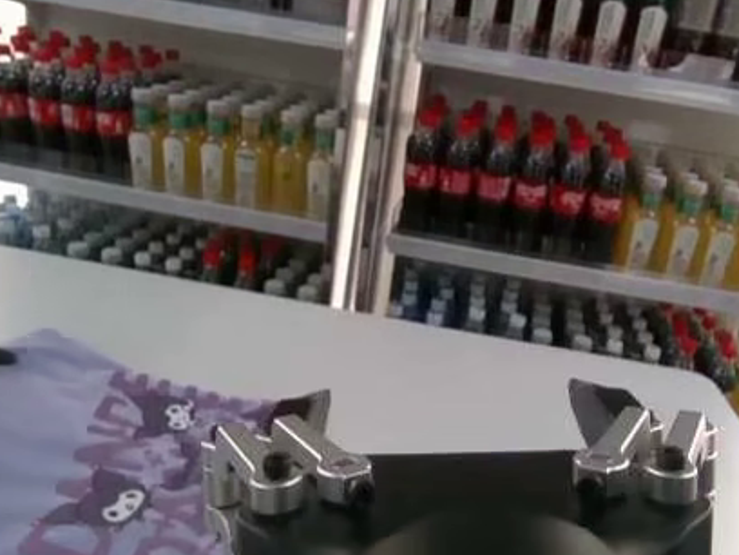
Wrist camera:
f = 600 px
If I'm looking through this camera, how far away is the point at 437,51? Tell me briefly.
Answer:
Looking through the camera, the point at 437,51 is about 103.5 cm away.
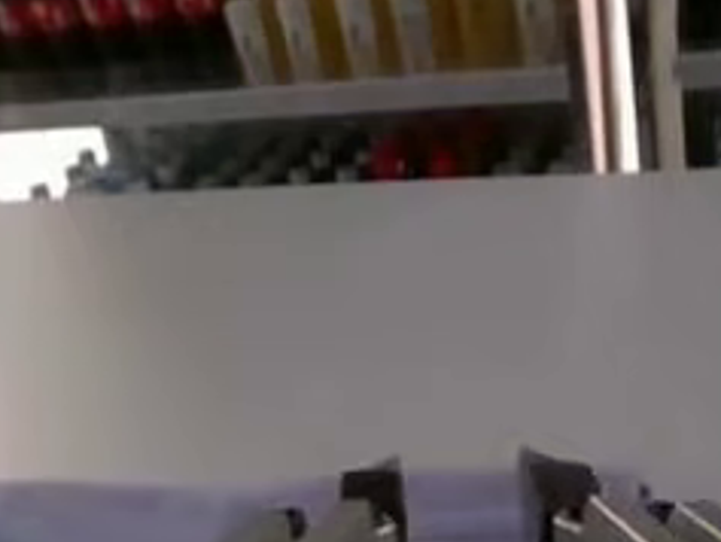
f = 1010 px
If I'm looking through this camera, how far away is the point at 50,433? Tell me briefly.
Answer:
Looking through the camera, the point at 50,433 is about 47.7 cm away.
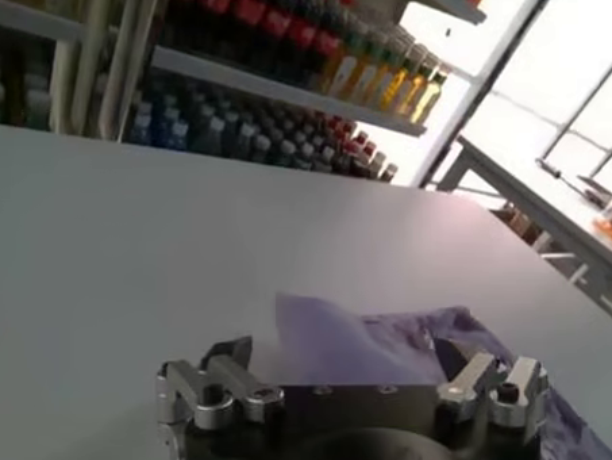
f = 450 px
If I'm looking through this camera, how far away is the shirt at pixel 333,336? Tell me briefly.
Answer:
Looking through the camera, the shirt at pixel 333,336 is about 29.2 cm away.
